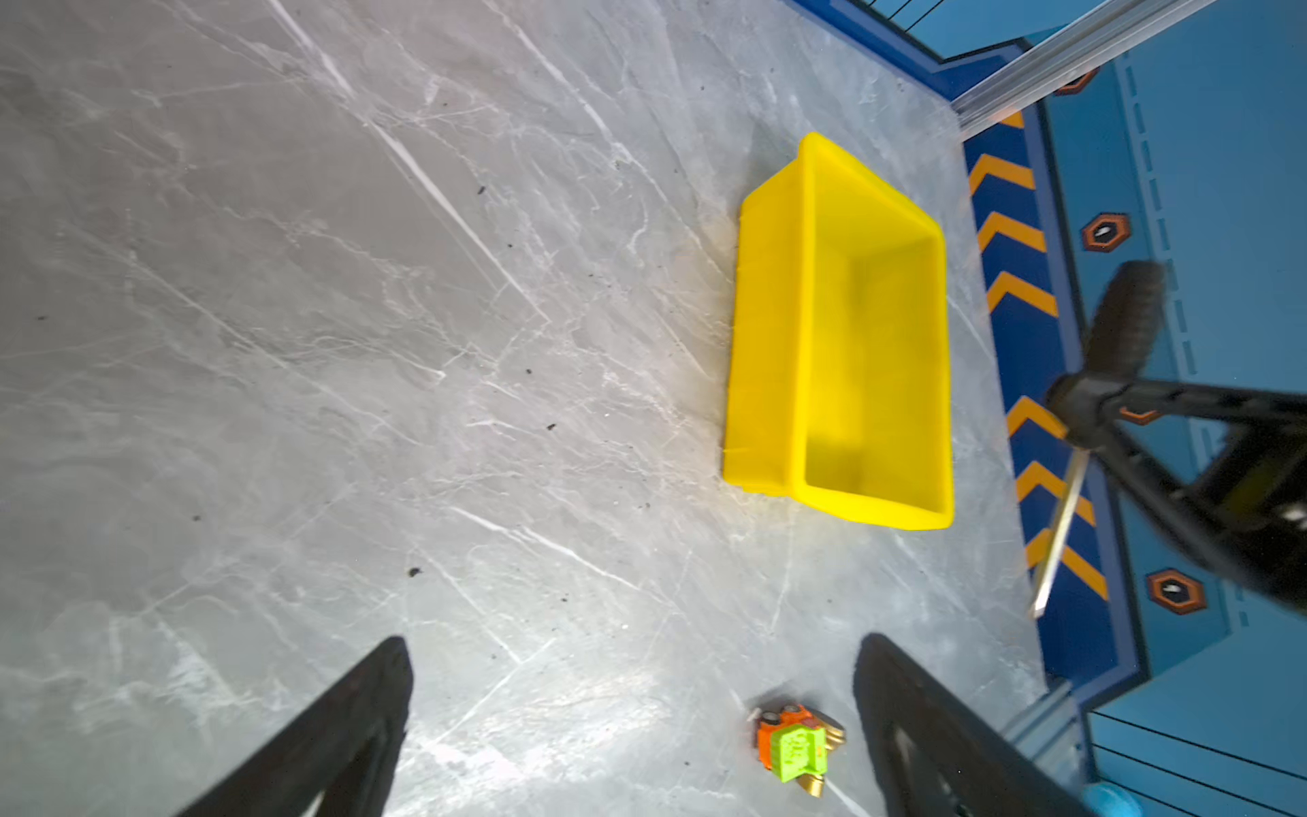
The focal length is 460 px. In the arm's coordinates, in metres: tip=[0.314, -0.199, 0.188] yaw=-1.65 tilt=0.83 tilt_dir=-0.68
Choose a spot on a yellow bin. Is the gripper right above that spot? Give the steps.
Yellow bin: at (837, 404)
Spot straight below the gripper: (469, 562)
Gap right in the picture ~ 0.298 m
Gap up in the picture ~ 0.103 m
Picture right, in the arm's axes = (cos(yaw), sin(yaw)) = (cos(-1.65), sin(-1.65)) = (-0.079, -0.997)
Picture up, in the arm's axes = (-sin(yaw), cos(yaw)) = (0.997, -0.079)
Move = gap right * picture right + gap up * picture up = 0.298 * (-0.079, -0.997) + 0.103 * (0.997, -0.079) = (0.079, -0.305) m
Goal = tip + move = (0.314, -0.199) + (0.079, -0.305) = (0.393, -0.504) m
Length of the move = sqrt(0.079**2 + (-0.305)**2) = 0.315 m
Lined up (within 0.02 m)? 0.315 >= 0.02, so no
